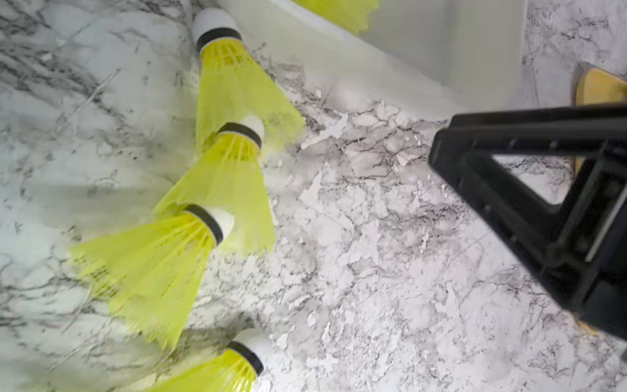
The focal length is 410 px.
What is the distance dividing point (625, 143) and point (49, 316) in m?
0.260

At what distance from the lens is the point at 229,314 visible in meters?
0.262

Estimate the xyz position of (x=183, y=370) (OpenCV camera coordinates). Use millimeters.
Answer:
(-77, 99, 245)

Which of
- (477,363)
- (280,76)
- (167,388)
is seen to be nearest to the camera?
(167,388)

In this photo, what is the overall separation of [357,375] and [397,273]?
3.26 inches

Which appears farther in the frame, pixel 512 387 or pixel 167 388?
pixel 512 387

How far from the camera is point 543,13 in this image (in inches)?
18.21

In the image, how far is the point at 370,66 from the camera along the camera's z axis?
10.43 inches

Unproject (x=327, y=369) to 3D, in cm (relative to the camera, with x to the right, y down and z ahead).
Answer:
(1.1, 12.1, 29.2)

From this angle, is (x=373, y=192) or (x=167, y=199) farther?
(x=373, y=192)

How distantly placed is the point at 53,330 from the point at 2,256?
0.041 meters

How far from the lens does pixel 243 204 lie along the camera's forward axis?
22.6 centimetres

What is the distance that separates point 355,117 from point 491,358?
0.261m

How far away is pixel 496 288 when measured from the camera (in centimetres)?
39.4

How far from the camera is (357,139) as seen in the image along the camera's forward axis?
32.0cm

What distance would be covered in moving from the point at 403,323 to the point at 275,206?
14.5 cm

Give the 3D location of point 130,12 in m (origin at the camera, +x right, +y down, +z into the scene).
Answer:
(-0.098, -0.092, 0.250)

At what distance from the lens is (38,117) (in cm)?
22.4

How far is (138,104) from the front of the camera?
0.813 ft

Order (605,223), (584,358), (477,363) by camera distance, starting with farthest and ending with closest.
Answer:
(584,358) → (477,363) → (605,223)

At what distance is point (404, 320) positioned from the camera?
1.088ft

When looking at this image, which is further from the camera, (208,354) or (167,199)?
(208,354)

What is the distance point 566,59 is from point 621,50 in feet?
0.515
